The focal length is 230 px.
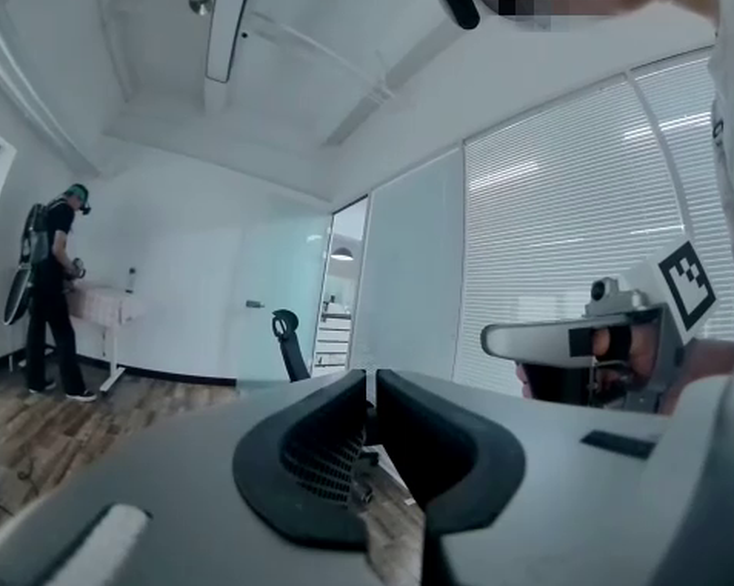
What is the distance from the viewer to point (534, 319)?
977mm

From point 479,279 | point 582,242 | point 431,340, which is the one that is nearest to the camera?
point 582,242

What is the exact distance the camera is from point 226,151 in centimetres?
229.5

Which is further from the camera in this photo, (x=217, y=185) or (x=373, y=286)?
(x=217, y=185)

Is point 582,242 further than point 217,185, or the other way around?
point 217,185

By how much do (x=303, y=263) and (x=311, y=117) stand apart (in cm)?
198.9

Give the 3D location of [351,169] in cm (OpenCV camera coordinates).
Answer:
(-19.4, -153.2, 263.5)

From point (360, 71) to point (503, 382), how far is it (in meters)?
2.500

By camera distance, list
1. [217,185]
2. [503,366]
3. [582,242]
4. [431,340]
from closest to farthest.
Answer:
[582,242]
[503,366]
[431,340]
[217,185]

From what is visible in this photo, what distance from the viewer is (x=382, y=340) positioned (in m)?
1.890

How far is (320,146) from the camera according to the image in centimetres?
296.3

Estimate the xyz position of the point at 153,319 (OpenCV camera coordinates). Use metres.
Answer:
(-2.308, 0.367, 2.023)

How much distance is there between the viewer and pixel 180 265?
2154 millimetres

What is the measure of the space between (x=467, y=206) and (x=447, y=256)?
1.117 ft

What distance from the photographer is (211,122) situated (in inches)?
84.25

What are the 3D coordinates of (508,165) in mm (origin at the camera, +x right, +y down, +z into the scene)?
(826, -711, 1090)

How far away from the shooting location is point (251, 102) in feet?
7.222

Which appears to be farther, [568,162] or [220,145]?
[220,145]

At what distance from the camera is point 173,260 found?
6.897ft

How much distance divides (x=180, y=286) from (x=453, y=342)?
8.860 ft

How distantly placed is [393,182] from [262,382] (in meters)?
2.725

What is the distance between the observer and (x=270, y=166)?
8.553ft

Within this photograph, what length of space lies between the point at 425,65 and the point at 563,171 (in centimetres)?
192.4
